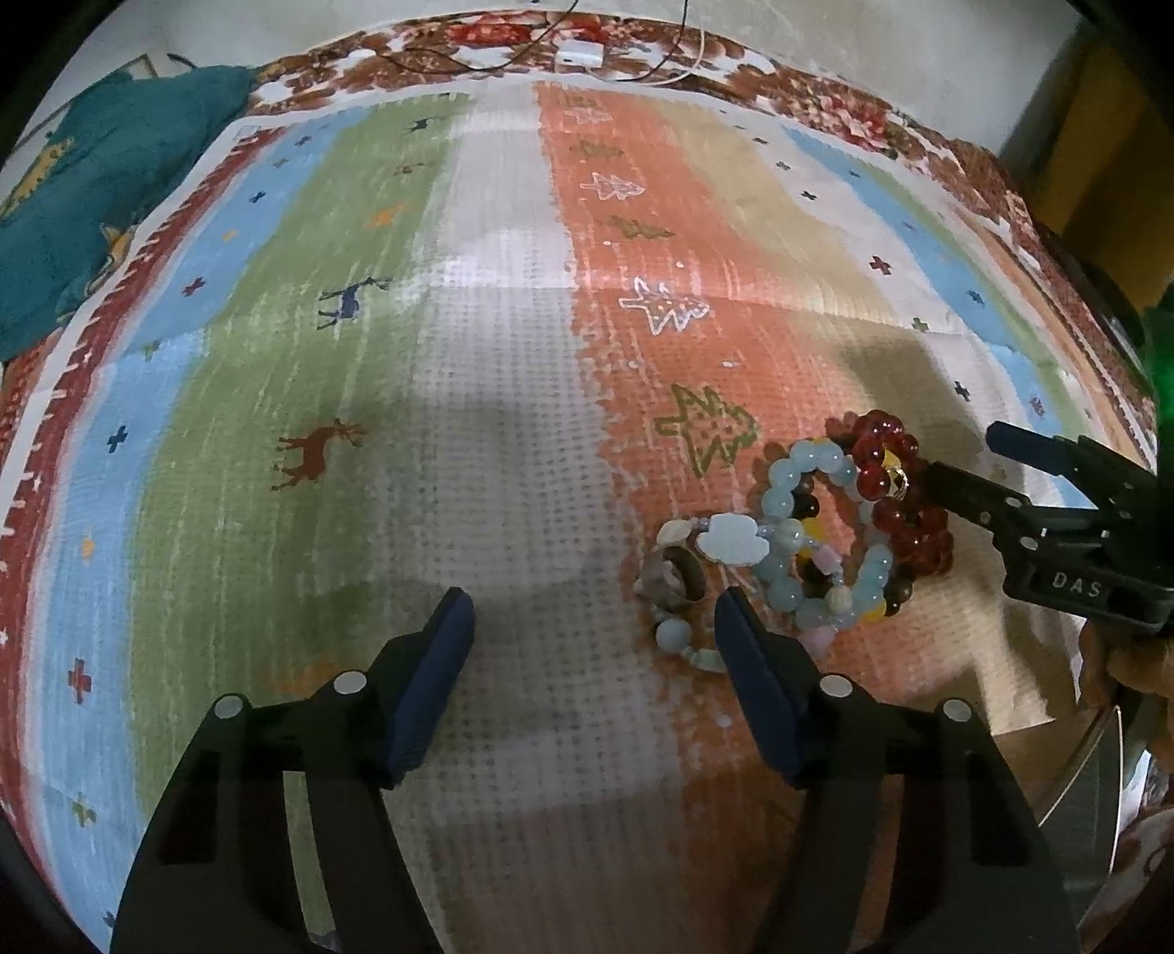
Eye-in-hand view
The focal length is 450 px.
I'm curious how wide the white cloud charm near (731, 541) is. Approx. 1.6 cm
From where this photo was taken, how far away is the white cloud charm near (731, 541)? Approx. 13.5 cm
